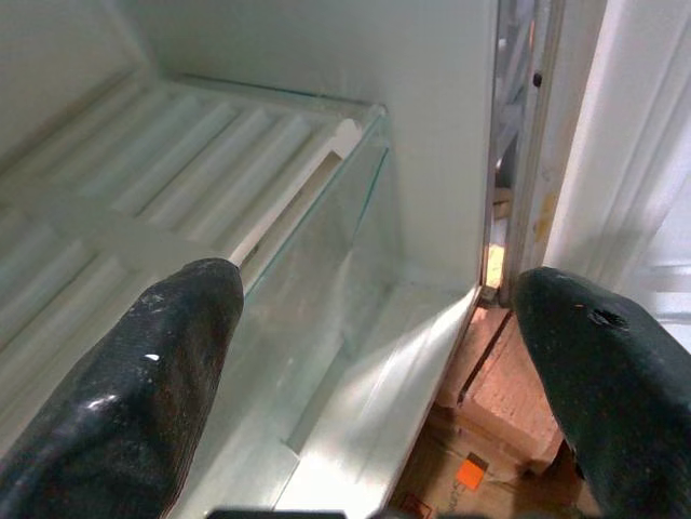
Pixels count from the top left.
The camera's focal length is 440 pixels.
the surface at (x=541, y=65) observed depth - 0.264 metres
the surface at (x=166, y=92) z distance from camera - 0.360 metres
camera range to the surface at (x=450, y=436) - 0.621 metres
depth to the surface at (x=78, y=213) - 0.273 metres
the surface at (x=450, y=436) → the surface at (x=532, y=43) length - 0.527 metres
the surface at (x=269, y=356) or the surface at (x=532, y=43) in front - The surface at (x=532, y=43)
